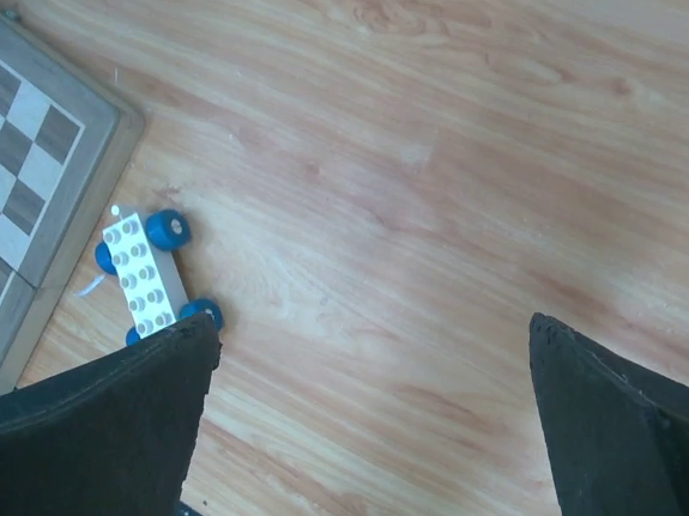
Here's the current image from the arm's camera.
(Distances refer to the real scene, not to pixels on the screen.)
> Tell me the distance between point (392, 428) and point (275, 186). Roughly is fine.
17 centimetres.
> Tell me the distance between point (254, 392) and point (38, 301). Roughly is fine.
18 centimetres.
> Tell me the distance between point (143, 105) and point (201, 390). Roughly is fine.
29 centimetres.
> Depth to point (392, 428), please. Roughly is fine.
32 centimetres.
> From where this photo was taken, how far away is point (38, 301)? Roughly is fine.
40 centimetres.
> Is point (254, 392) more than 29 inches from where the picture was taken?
Nope.
